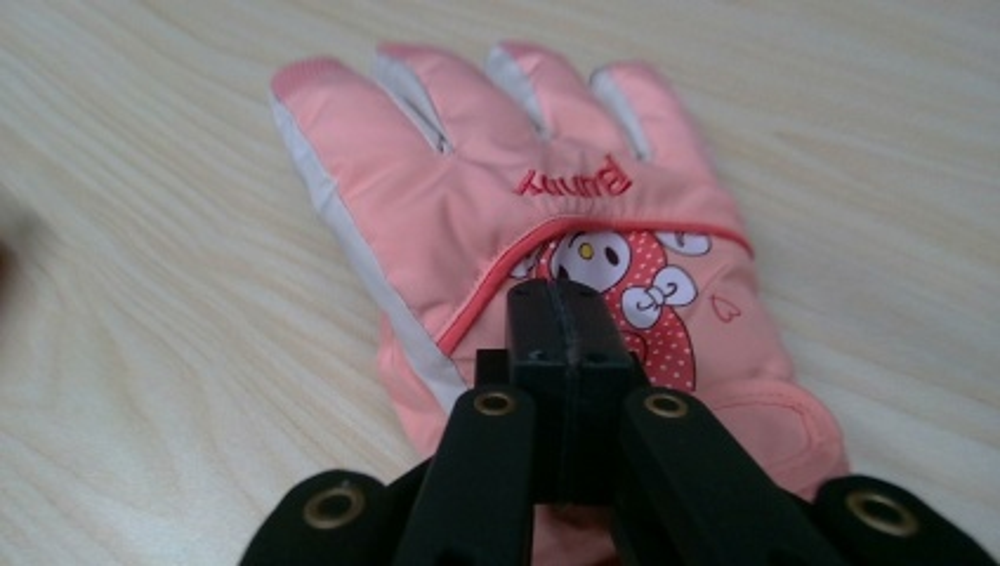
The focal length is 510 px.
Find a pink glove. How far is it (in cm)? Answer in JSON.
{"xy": [512, 173], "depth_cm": 10.9}
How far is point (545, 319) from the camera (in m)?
0.089
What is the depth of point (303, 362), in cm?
15.3
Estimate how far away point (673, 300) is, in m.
0.105
